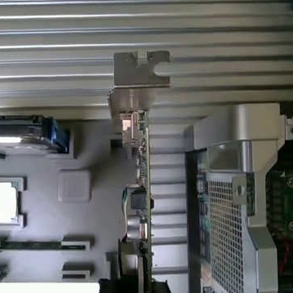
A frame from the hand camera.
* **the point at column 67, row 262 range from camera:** 39.7 centimetres
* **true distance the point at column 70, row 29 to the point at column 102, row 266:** 31.6 centimetres
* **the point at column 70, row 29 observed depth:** 43.1 centimetres
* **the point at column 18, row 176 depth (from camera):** 39.6 centimetres
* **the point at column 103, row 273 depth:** 40.2 centimetres
